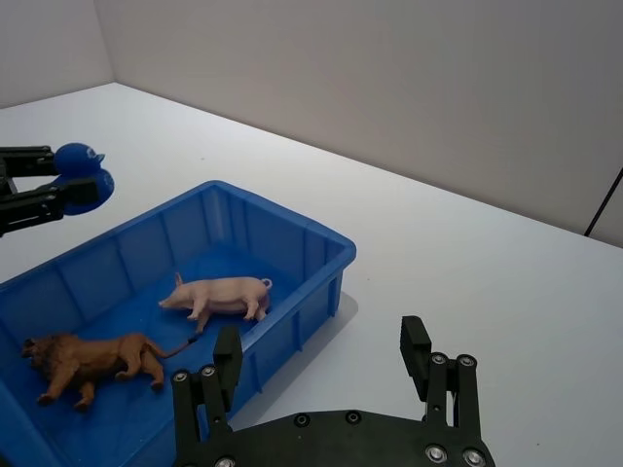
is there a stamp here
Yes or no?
No
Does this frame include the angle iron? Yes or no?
No
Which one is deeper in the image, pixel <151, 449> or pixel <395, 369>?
pixel <395, 369>
